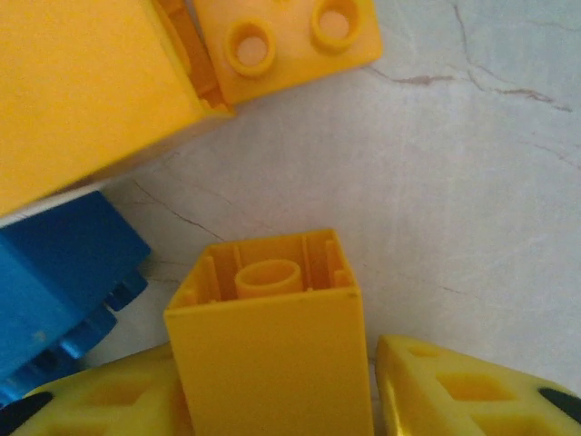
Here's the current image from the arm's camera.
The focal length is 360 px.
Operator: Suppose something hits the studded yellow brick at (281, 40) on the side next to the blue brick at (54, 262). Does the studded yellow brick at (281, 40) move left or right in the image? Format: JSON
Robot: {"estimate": "right"}
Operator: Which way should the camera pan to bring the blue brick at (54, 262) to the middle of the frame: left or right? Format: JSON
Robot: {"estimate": "left"}
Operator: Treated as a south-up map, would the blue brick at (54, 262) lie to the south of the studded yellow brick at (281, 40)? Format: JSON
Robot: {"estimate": "no"}
